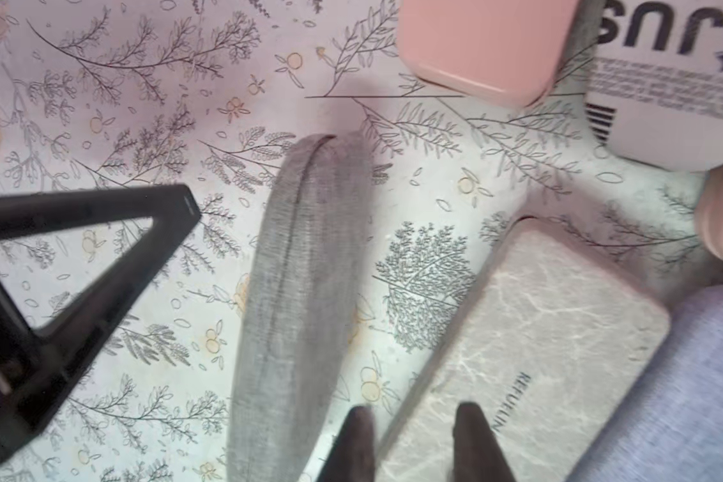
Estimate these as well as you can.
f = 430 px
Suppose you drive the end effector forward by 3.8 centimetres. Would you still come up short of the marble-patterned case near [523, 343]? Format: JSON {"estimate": true}
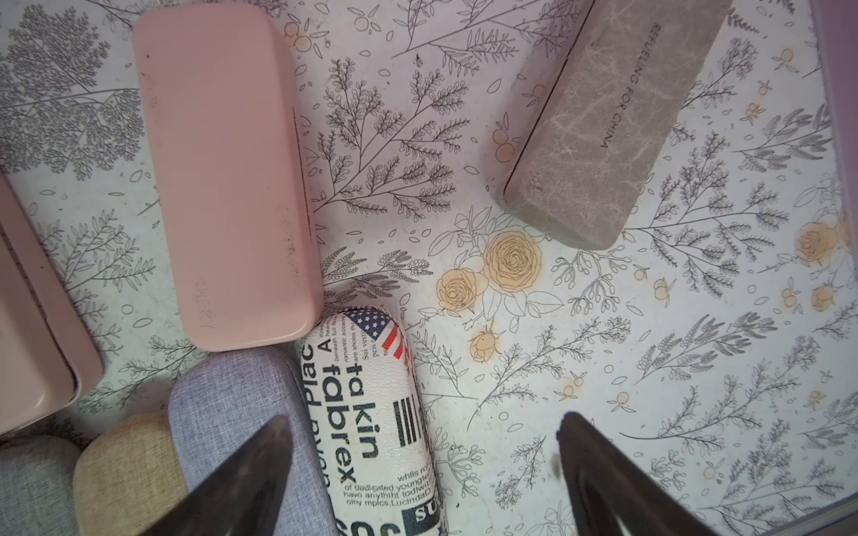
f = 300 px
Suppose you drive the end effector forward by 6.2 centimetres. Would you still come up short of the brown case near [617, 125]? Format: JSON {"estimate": true}
